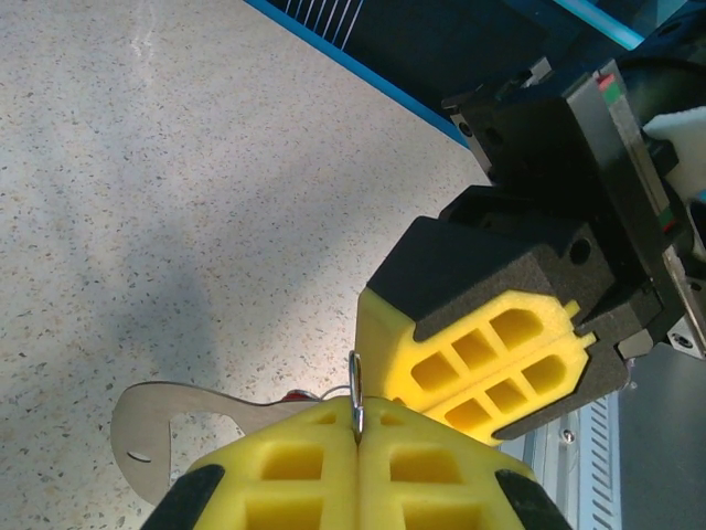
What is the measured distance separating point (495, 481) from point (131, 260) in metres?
0.296

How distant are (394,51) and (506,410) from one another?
0.662 metres

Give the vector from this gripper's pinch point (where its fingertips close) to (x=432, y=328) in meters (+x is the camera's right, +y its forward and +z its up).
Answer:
(0.018, 0.009, 0.019)

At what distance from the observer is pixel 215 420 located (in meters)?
0.254

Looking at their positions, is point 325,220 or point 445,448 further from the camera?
point 325,220

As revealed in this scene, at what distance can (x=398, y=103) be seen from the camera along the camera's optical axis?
65.3 centimetres

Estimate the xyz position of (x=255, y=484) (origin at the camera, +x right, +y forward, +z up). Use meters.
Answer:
(-0.014, 0.061, -0.031)

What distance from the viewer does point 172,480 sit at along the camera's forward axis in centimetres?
22.4

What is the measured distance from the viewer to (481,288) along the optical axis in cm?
9.8

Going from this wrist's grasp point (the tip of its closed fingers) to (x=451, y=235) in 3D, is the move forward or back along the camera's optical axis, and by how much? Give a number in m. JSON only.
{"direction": "forward", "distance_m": 0.028}

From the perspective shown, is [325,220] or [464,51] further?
[464,51]

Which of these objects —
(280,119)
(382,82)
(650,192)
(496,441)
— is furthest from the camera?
(382,82)

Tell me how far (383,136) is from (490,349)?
48.3 centimetres

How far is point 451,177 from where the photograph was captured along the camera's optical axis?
0.559 meters

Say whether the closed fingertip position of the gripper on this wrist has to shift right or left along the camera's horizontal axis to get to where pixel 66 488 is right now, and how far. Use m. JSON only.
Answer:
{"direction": "left", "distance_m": 0.140}

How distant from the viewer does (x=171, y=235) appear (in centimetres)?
32.4

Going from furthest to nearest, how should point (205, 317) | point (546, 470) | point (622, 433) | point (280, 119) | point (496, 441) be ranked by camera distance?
1. point (280, 119)
2. point (622, 433)
3. point (546, 470)
4. point (205, 317)
5. point (496, 441)

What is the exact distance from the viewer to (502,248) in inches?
3.98

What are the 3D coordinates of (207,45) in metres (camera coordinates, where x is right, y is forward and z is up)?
(-0.176, 0.518, 0.266)

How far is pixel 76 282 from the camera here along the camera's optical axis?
271 millimetres

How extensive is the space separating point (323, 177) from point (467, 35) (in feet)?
1.142

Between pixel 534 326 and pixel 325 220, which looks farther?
pixel 325 220

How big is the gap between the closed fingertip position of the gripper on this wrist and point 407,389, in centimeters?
2.1

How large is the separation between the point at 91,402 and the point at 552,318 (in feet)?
0.787

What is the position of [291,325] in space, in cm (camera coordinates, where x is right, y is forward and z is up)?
(-4.5, 31.7, -4.5)

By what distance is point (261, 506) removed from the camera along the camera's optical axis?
6.0 centimetres

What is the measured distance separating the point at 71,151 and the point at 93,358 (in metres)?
0.182
